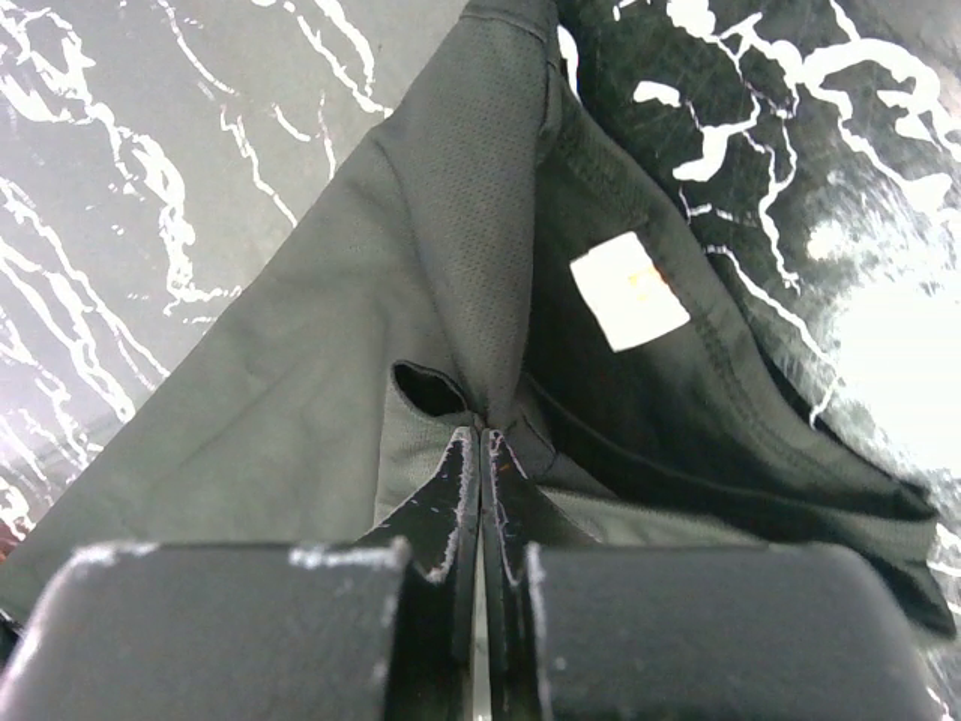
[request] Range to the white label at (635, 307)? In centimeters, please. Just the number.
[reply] 17.5
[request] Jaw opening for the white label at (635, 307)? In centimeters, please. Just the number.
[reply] 2.3
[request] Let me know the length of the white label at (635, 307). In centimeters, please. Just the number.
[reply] 3.2
